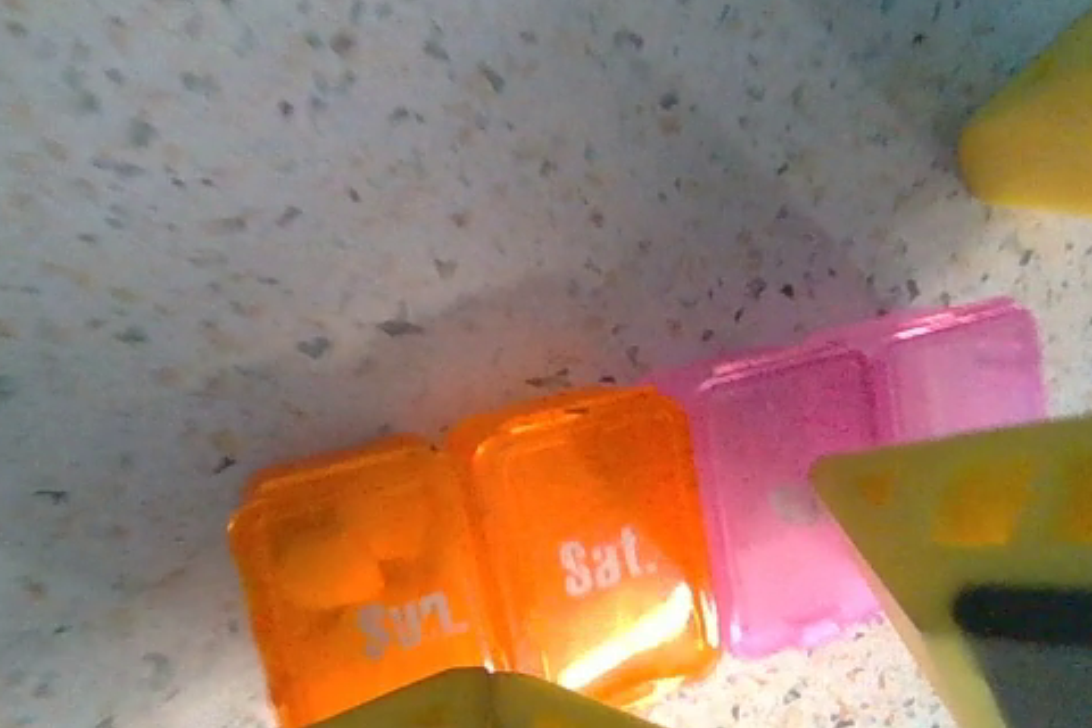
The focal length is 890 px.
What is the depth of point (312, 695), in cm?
10.2
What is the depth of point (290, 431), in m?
0.121
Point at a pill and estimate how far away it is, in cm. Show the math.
Pixel: (328, 565)
Endpoints: (278, 580), (375, 556)
Span in pixels = sqrt((375 - 278)^2 + (580 - 556)^2) = 100 px
Real span ≈ 1.1 cm
Depth = focal length * real span / span in pixels = 890 * 1.1 / 100 = 9.8 cm
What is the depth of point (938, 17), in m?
0.143
